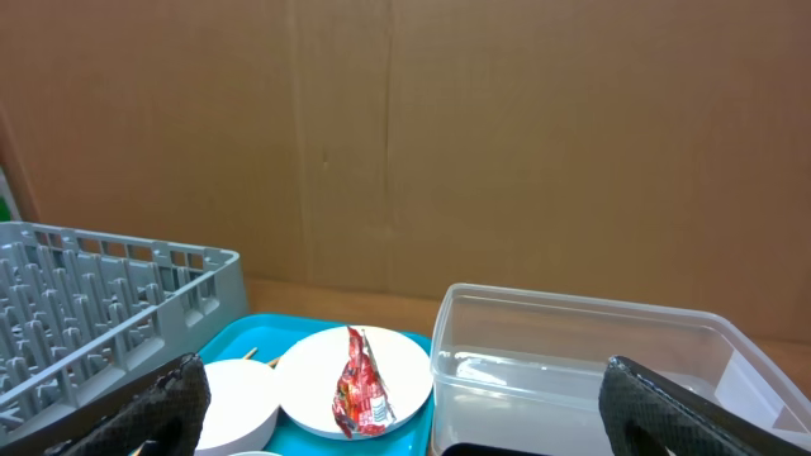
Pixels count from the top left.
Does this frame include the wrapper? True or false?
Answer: true
